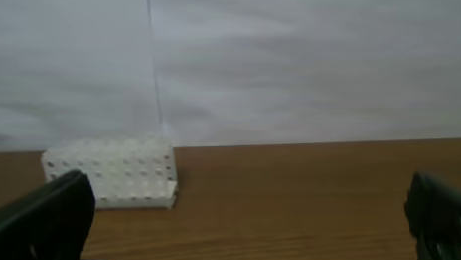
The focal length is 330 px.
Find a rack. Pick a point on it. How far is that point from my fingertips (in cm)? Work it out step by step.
Where the fingertips would meet: at (249, 191), depth ≈ 9.9 cm
Rack: at (111, 172), depth ≈ 47.4 cm
Ahead = object depth − fingertip depth = 47.4 − 9.9 = 37.5 cm
Right of the fingertips ≈ -20.1 cm
Down from the fingertips ≈ 8.9 cm
Total distance = √(ahead² + right² + down²) = √(37.5² + (-20.1)² + 8.9²) = 43.5 cm
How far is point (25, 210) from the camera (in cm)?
7.5
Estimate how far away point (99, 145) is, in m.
0.481
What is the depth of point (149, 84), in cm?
63.7
